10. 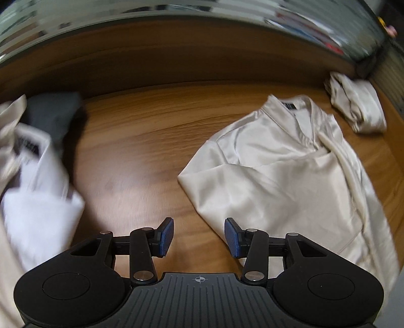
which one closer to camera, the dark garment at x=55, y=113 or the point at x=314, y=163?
The dark garment at x=55, y=113
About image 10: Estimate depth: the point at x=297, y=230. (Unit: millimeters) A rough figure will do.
208 mm
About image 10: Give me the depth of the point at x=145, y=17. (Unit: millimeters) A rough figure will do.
180 mm
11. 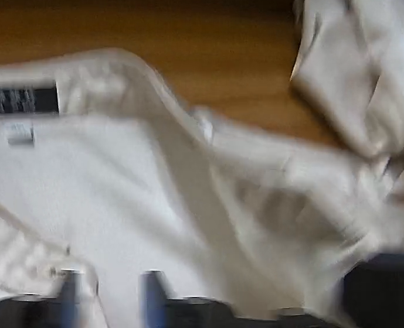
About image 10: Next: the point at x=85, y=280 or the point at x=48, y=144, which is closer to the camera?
The point at x=85, y=280
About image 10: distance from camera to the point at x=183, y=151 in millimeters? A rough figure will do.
238 mm
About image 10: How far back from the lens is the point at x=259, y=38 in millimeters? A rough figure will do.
258 mm
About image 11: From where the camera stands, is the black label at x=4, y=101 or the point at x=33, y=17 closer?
The black label at x=4, y=101
